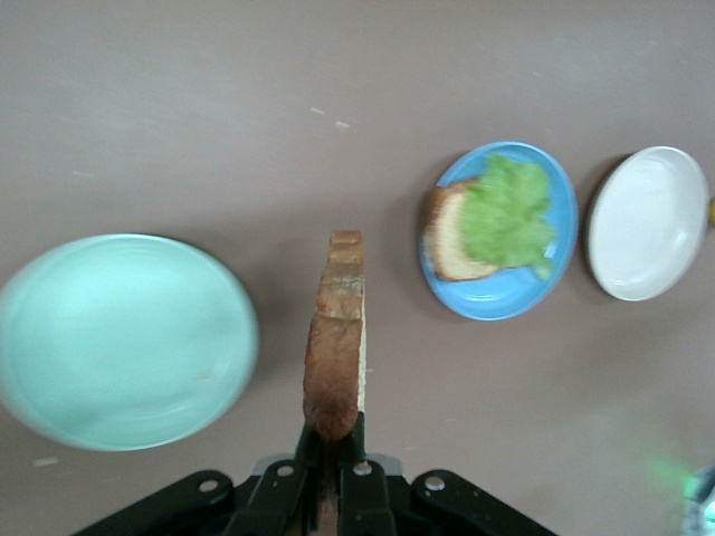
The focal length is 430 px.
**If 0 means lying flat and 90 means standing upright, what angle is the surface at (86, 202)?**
Around 0°.

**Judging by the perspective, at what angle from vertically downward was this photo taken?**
Around 23°.

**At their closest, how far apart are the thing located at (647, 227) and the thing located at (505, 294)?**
Around 2 cm.

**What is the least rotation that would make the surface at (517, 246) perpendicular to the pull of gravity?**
Around 8°.

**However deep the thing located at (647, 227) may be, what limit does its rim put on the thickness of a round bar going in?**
Around 19 cm.

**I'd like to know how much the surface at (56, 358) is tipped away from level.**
Around 13°.

